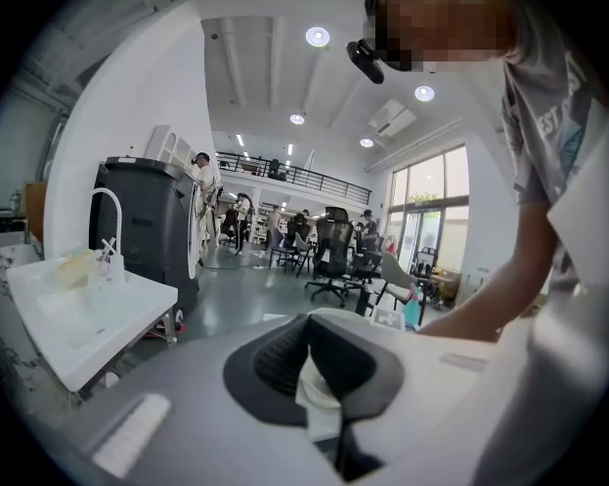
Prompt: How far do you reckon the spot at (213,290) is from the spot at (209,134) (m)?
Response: About 3.37 meters.

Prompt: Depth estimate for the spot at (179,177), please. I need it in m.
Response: About 0.66 meters from the camera.

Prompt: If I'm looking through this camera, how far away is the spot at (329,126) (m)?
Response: I'd estimate 5.68 meters.

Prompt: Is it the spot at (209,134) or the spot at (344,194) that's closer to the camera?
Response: The nearer one is the spot at (209,134).

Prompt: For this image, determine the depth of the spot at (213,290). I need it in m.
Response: Roughly 1.48 meters.

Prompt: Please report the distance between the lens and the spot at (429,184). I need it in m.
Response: The camera is 3.99 meters from the spot at (429,184).

